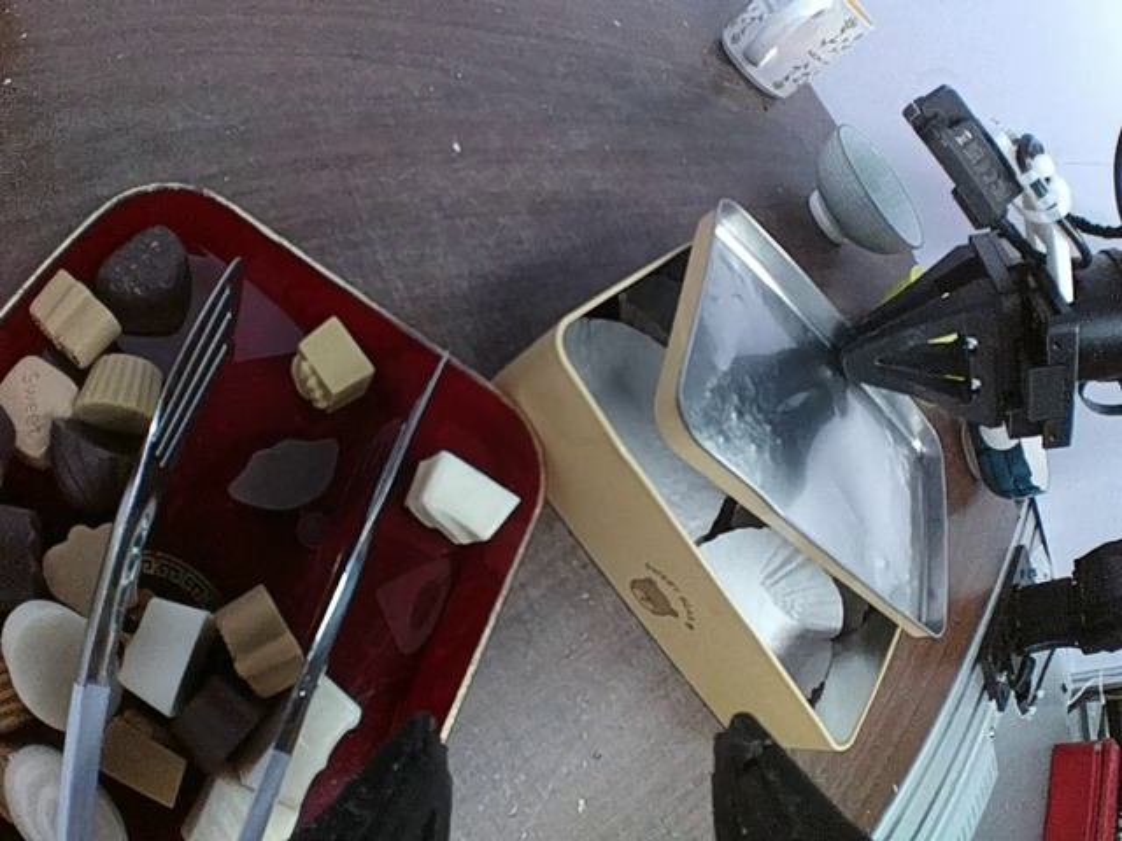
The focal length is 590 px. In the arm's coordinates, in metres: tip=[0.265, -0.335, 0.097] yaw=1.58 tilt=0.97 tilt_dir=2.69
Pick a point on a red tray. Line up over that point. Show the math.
Red tray: at (426, 603)
Where the gripper would land: (422, 709)
Error right in the image ≈ -0.001 m
Error up in the image ≈ 0.033 m
Image right, in the arm's axes = (cos(yaw), sin(yaw)) = (cos(1.58), sin(1.58)) = (-0.009, 1.000)
Image up, in the arm's axes = (-sin(yaw), cos(yaw)) = (-1.000, -0.009)
Move = error right * image right + error up * image up = -0.001 * (-0.009, 1.000) + 0.033 * (-1.000, -0.009) = (-0.033, -0.001) m
Target = tip + move = (0.265, -0.335) + (-0.033, -0.001) = (0.232, -0.336) m
Distance to move = sqrt((-0.033)^2 + (-0.001)^2) = 0.033 m
Lined up before the move (within 0.02 m)? 0.033 >= 0.02, so no
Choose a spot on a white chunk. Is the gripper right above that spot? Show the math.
White chunk: at (458, 500)
Where the gripper would land: (422, 709)
Error right in the image ≈ -0.002 m
Error up in the image ≈ 0.059 m
Image right, in the arm's axes = (cos(yaw), sin(yaw)) = (cos(1.58), sin(1.58)) = (-0.009, 1.000)
Image up, in the arm's axes = (-sin(yaw), cos(yaw)) = (-1.000, -0.009)
Move = error right * image right + error up * image up = -0.002 * (-0.009, 1.000) + 0.059 * (-1.000, -0.009) = (-0.059, -0.003) m
Target = tip + move = (0.265, -0.335) + (-0.059, -0.003) = (0.206, -0.338) m
Distance to move = sqrt((-0.059)^2 + (-0.003)^2) = 0.059 m
Lined up (within 0.02 m)? 0.059 >= 0.02, so no
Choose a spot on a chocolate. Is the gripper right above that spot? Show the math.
Chocolate: at (142, 284)
Where the gripper would land: (422, 709)
Error right in the image ≈ -0.105 m
Error up in the image ≈ 0.102 m
Image right, in the arm's axes = (cos(yaw), sin(yaw)) = (cos(1.58), sin(1.58)) = (-0.009, 1.000)
Image up, in the arm's axes = (-sin(yaw), cos(yaw)) = (-1.000, -0.009)
Move = error right * image right + error up * image up = -0.105 * (-0.009, 1.000) + 0.102 * (-1.000, -0.009) = (-0.101, -0.106) m
Target = tip + move = (0.265, -0.335) + (-0.101, -0.106) = (0.164, -0.441) m
Distance to move = sqrt((-0.101)^2 + (-0.106)^2) = 0.146 m
Lined up (within 0.02 m)? 0.146 >= 0.02, so no
